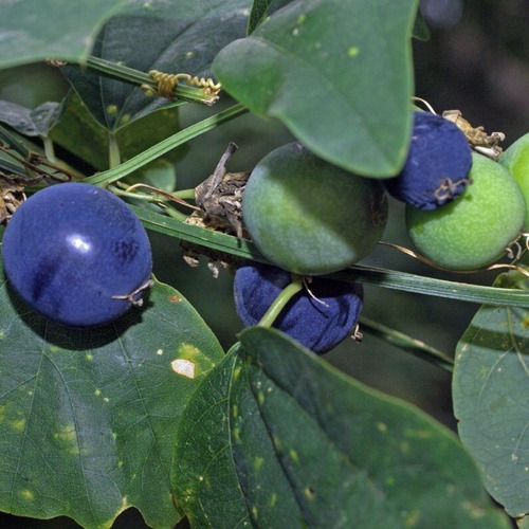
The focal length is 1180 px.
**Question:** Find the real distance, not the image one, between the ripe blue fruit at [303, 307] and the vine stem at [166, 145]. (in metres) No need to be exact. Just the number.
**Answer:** 0.02

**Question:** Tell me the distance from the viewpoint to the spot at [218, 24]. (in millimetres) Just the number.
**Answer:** 114

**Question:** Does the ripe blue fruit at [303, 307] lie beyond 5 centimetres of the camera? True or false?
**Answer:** True.

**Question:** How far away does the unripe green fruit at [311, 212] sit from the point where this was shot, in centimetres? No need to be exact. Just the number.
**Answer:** 9

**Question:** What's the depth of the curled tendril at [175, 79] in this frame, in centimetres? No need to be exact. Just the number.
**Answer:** 10

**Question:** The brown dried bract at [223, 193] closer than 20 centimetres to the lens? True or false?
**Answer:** True.

